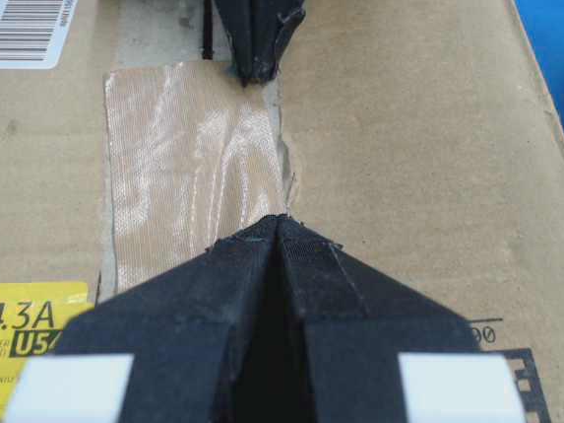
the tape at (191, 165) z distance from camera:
15.3 centimeters
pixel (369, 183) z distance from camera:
15.2 centimeters
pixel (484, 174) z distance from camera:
15.2 centimeters
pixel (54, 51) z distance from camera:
17.2 centimeters
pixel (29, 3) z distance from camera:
18.1 centimeters
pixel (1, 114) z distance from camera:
16.4 centimeters
